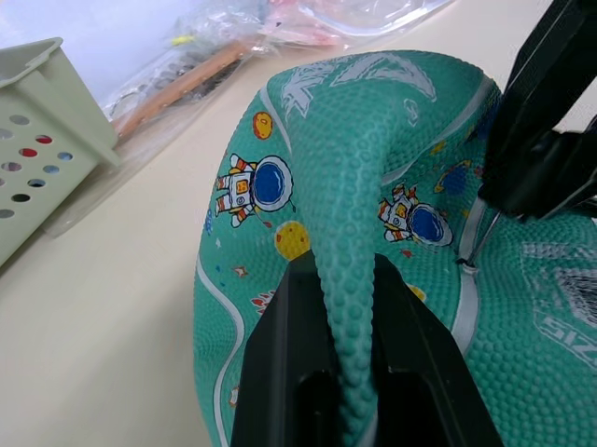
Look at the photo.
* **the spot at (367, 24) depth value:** 48.9 centimeters
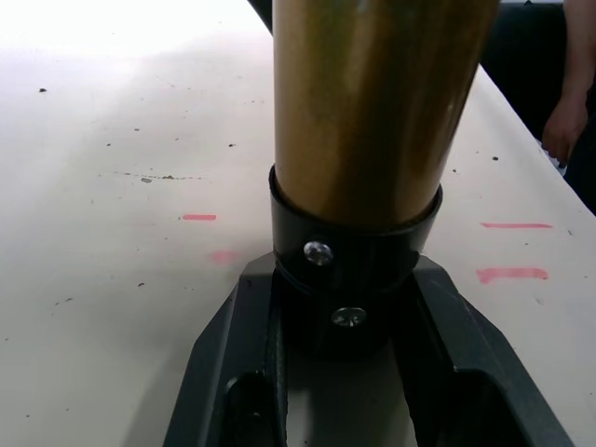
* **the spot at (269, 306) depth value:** 6.7 centimeters
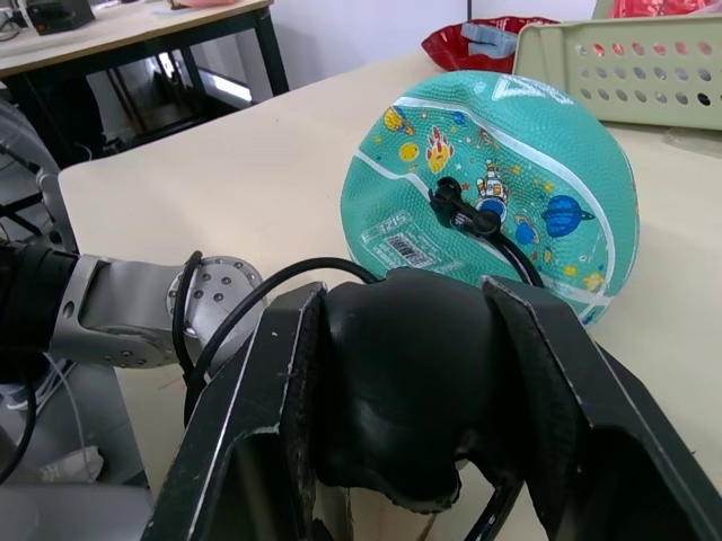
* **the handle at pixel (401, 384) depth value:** 7.0 centimeters
